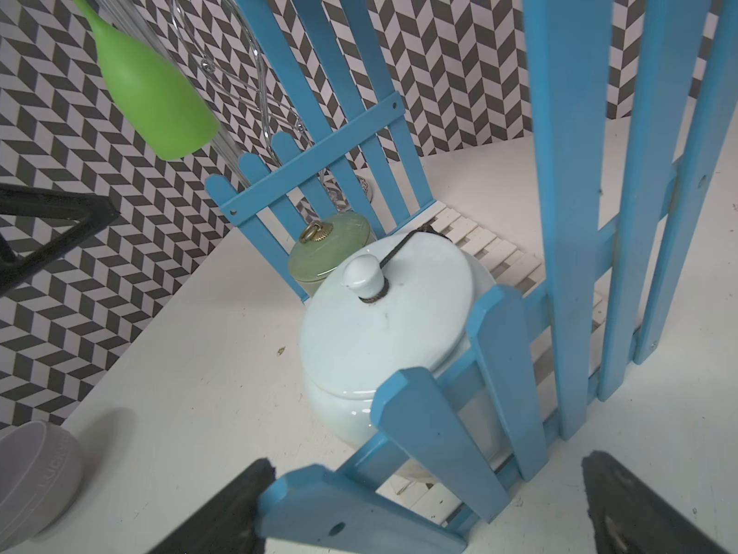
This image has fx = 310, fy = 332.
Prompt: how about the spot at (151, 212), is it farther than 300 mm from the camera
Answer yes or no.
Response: yes

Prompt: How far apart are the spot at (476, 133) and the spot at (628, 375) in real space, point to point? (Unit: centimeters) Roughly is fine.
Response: roughly 39 cm

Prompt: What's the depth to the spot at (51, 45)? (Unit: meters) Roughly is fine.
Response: roughly 0.55 m

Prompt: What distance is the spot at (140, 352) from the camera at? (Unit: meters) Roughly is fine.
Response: roughly 0.49 m

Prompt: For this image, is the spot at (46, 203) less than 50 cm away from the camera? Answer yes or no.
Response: yes

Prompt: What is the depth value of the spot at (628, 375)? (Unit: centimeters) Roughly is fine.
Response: roughly 20 cm

